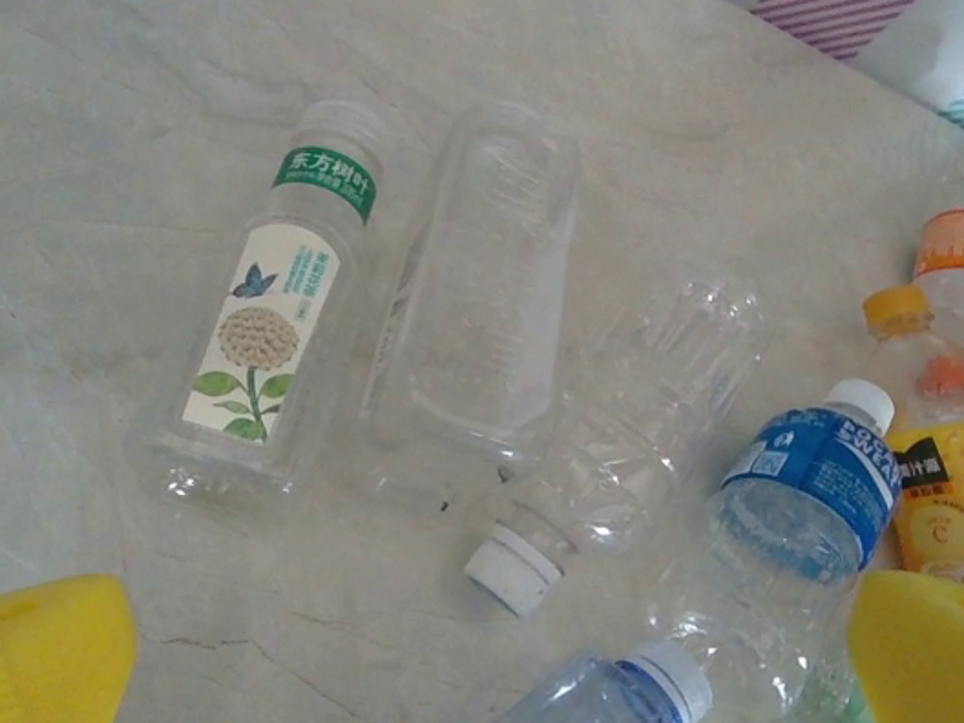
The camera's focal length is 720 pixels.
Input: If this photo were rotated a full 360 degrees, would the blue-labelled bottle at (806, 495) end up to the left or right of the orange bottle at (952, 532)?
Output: left
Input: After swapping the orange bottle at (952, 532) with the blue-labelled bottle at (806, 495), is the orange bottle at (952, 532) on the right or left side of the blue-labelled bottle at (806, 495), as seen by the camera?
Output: left
